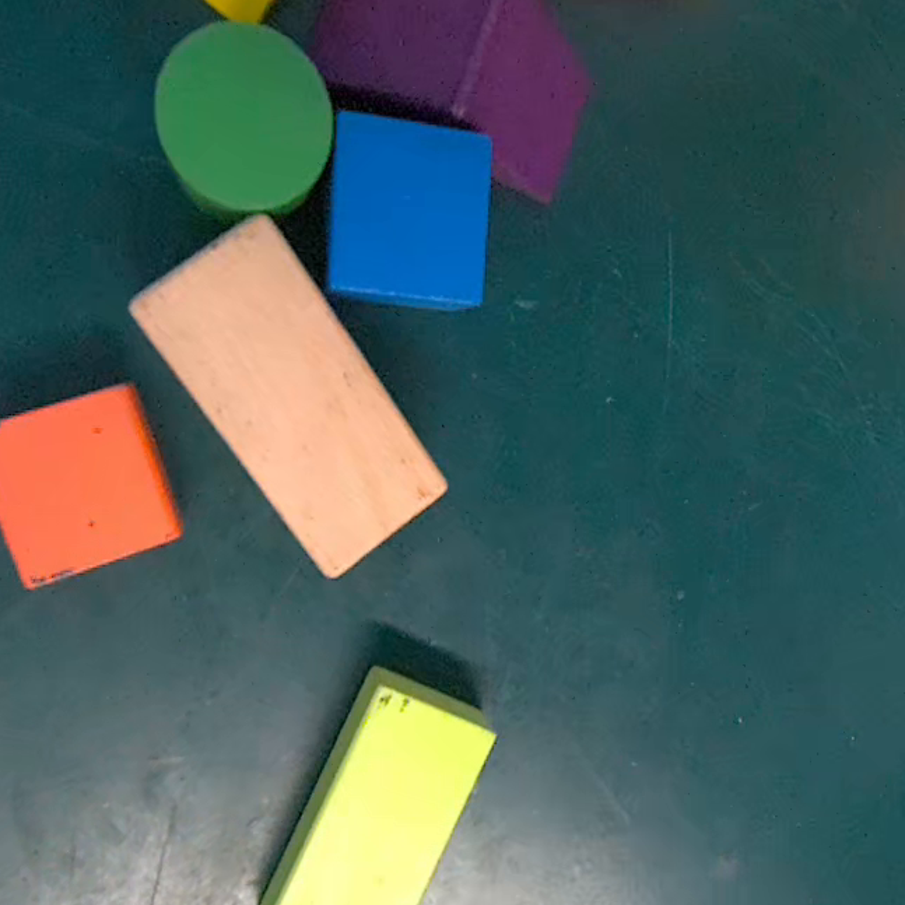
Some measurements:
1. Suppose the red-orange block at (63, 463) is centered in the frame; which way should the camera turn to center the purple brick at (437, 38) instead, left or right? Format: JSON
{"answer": "right"}
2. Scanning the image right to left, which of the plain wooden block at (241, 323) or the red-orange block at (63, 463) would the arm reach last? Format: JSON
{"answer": "the red-orange block"}
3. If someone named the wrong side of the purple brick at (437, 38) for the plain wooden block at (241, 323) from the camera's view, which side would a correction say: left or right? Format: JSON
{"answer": "left"}
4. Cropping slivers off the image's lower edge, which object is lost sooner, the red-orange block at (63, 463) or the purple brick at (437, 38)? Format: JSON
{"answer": "the red-orange block"}
